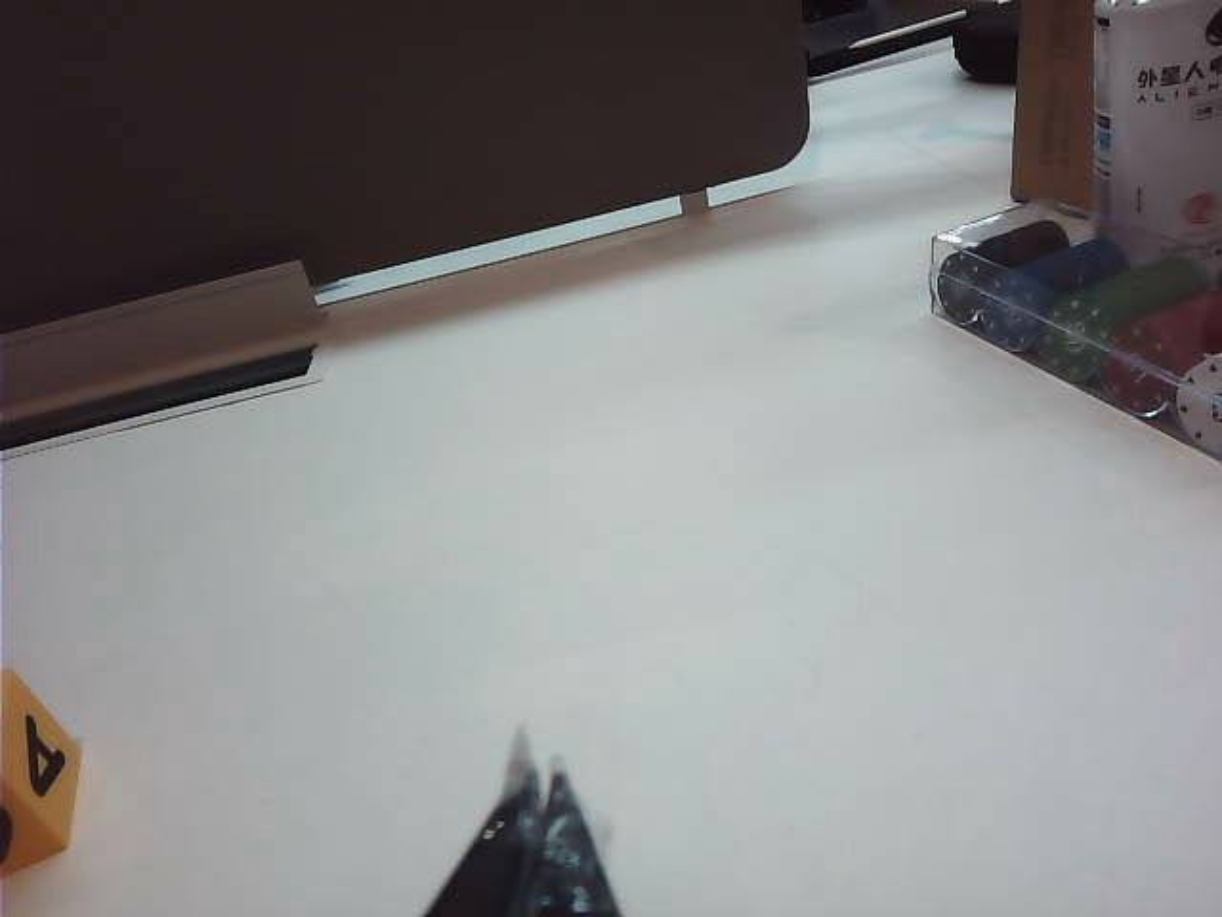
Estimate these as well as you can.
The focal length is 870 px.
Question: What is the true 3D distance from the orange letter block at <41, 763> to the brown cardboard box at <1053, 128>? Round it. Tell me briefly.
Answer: roughly 26 inches

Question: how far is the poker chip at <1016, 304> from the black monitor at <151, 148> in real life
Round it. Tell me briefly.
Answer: Roughly 23 inches in a straight line.

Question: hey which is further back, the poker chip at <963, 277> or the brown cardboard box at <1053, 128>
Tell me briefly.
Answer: Farther: the brown cardboard box

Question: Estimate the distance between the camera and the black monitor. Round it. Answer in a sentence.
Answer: Its depth is about 25 inches.

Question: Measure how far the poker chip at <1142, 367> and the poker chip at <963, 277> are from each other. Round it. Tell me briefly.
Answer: Straight line: 5 inches.

